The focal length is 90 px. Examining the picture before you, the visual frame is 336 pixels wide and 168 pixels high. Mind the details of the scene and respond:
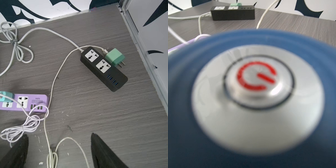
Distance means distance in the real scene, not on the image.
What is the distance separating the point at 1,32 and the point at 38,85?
1.046ft

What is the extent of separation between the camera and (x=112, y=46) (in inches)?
15.31

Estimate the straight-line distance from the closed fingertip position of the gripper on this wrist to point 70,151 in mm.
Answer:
215

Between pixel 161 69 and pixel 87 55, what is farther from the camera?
pixel 161 69

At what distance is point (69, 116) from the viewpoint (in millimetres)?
291

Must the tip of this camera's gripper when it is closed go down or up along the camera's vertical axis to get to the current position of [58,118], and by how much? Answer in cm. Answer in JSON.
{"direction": "down", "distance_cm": 5.1}

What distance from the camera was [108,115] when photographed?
0.31 meters

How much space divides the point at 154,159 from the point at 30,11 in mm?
627

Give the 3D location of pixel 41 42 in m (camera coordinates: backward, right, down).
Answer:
(-0.363, -0.178, -0.161)

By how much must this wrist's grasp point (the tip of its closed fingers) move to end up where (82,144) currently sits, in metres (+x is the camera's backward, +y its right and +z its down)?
(-0.182, 0.016, 0.109)

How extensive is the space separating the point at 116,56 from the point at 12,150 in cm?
35.3

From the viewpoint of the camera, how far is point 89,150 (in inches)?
10.70

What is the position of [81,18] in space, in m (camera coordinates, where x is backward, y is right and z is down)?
(-0.421, -0.018, -0.265)

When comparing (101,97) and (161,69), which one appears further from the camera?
(161,69)

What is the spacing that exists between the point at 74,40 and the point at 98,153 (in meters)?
0.38

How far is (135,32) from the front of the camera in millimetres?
438

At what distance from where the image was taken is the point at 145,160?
11.27 inches

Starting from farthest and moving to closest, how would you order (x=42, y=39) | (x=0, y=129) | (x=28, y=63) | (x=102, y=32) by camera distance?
(x=102, y=32) > (x=42, y=39) > (x=28, y=63) > (x=0, y=129)

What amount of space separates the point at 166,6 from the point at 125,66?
0.22m

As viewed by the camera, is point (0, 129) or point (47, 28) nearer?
point (0, 129)

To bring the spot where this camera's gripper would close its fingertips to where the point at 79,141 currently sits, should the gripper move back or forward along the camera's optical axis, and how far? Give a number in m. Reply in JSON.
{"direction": "forward", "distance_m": 0.183}

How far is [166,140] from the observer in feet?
1.01

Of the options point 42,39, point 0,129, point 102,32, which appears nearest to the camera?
point 0,129

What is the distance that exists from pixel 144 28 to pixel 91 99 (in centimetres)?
35.2

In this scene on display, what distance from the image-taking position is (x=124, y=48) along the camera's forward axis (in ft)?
1.28

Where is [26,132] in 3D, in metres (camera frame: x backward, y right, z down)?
(-0.261, -0.181, 0.144)

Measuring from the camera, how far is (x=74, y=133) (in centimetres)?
27.9
